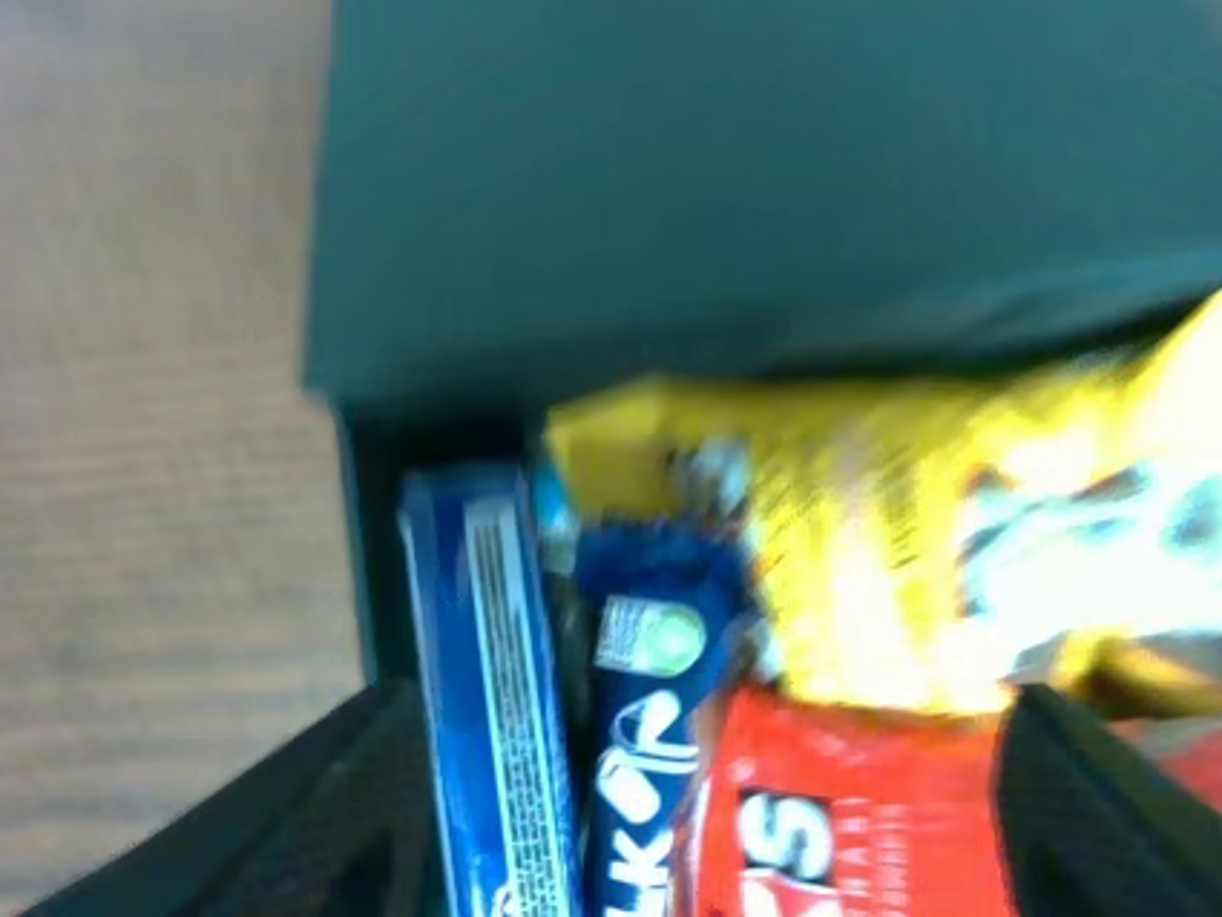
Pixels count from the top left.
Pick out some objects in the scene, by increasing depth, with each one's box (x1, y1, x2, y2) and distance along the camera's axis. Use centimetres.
blue candy bar: [403, 466, 581, 917]; 15.7 cm
red snack bag: [676, 690, 1012, 917]; 17.4 cm

